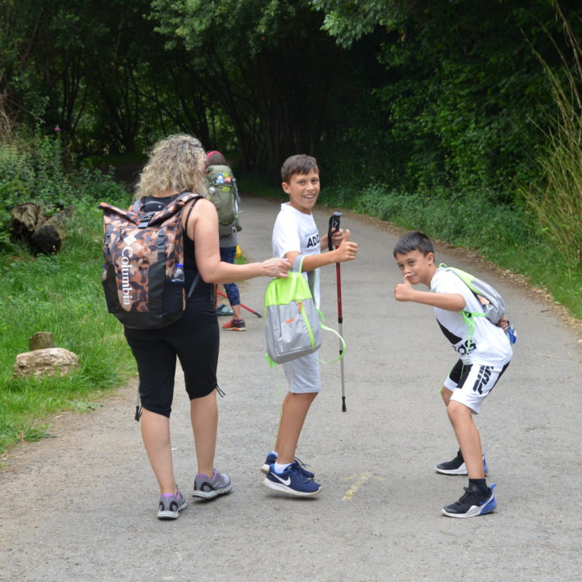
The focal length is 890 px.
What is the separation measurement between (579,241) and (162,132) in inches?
1552

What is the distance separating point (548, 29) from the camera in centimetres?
1284

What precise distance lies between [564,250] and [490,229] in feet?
10.6

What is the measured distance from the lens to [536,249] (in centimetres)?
1259

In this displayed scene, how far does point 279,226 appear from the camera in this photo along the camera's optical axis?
15.1ft

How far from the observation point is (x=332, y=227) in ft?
15.7

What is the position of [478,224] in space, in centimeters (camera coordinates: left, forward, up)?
(-317, 1500, 113)

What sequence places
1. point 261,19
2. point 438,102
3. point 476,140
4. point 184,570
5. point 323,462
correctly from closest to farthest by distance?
point 184,570 < point 323,462 < point 476,140 < point 438,102 < point 261,19

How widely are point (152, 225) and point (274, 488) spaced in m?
1.56

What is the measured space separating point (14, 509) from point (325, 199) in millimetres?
20496

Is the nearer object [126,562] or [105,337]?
[126,562]

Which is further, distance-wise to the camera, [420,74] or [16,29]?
[16,29]

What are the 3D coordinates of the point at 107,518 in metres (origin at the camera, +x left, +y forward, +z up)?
(0.92, 4.45, -1.14)

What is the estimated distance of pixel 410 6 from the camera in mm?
15227

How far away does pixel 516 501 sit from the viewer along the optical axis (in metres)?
4.57

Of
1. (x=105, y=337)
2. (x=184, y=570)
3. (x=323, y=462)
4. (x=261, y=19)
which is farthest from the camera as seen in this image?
(x=261, y=19)

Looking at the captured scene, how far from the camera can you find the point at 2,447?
215 inches

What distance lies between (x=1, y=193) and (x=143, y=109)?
116 ft

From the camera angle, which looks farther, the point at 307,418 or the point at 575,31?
the point at 575,31

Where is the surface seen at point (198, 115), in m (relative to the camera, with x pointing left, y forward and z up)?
(4.35, 41.88, 8.30)

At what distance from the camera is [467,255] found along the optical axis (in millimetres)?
14258

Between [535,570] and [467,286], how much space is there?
1.42 metres

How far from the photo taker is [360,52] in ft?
81.1
